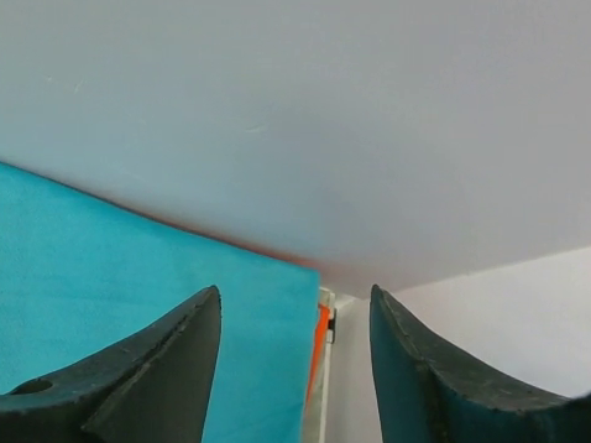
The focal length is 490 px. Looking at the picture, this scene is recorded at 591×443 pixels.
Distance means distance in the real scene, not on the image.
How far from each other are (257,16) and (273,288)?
0.202 m

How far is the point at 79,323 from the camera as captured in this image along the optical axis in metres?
0.236

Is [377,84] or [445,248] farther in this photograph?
[445,248]

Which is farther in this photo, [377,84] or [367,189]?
[367,189]

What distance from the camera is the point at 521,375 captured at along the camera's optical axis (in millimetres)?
255

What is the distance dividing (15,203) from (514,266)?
0.874ft

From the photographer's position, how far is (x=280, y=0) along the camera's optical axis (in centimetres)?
12.5

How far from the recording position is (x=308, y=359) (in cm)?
31.5

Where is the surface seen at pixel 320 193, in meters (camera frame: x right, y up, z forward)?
(0.012, 0.013, 0.227)

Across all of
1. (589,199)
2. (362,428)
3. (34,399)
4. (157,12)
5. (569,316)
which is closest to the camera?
(34,399)

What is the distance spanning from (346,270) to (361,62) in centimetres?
20.3

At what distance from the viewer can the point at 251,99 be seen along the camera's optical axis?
0.545 feet

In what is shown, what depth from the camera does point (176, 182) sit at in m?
0.231

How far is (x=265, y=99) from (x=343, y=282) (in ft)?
0.709

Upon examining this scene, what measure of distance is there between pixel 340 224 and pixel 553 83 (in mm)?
135

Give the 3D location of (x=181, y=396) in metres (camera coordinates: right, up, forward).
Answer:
(-0.026, -0.039, 0.108)

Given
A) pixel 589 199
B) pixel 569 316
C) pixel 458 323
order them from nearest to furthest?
pixel 589 199 < pixel 569 316 < pixel 458 323

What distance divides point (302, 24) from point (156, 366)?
9.4 centimetres

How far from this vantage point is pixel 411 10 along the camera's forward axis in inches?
4.85

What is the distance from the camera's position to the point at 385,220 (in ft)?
0.817

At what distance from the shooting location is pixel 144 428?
8.5 centimetres

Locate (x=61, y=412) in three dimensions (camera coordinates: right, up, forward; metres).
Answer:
(-0.028, -0.023, 0.059)
